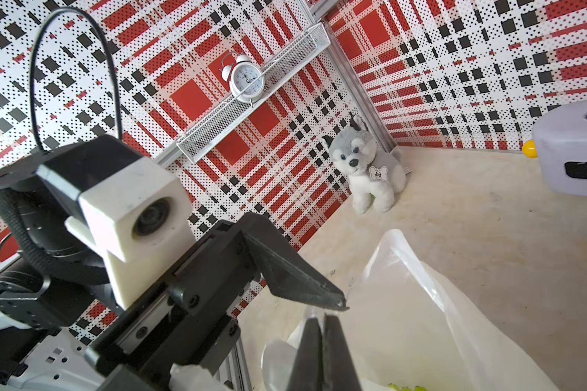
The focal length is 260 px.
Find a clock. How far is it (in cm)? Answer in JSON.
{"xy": [244, 74], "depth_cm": 60.9}
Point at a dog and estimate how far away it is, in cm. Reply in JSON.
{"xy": [373, 171], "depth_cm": 64.0}
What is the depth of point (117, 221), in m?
0.101
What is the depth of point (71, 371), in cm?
36.1
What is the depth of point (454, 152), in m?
0.677
